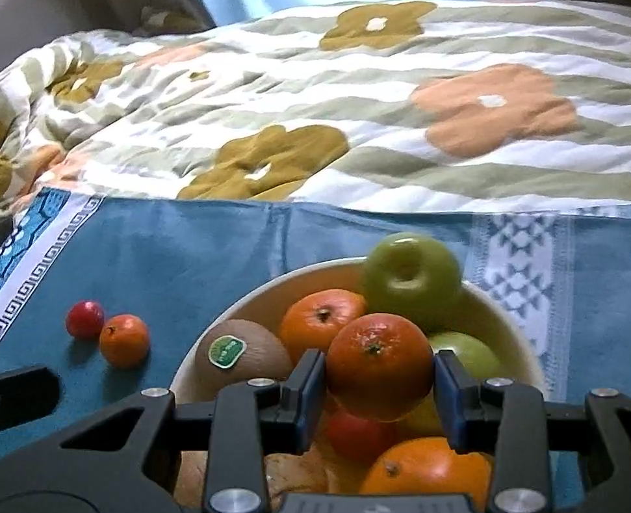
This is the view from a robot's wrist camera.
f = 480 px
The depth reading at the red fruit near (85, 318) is 346 millimeters.
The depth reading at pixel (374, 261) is 238 millimeters.
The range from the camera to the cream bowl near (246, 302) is 293 millimeters.
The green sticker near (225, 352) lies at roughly 239 millimeters from the camera.
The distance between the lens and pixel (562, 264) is 281 millimeters.
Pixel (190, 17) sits 1622 millimeters from the camera.
